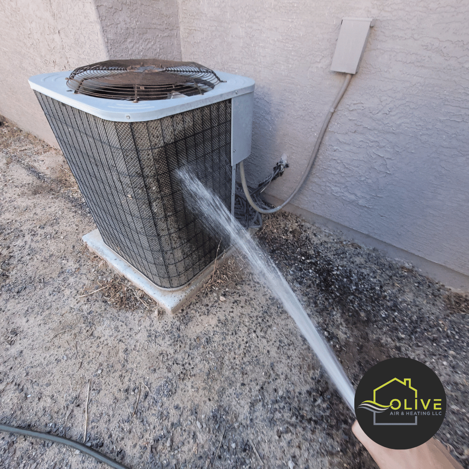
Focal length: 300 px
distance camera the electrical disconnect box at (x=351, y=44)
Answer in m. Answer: About 1.312m from the camera.
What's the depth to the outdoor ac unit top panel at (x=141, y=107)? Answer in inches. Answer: About 36.7in from the camera.
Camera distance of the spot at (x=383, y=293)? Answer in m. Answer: The spot at (x=383, y=293) sits about 1.588m away.
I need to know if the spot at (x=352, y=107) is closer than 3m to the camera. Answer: yes
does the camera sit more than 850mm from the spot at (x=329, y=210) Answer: yes
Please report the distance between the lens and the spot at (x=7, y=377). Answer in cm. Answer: Estimated at 124.7cm.
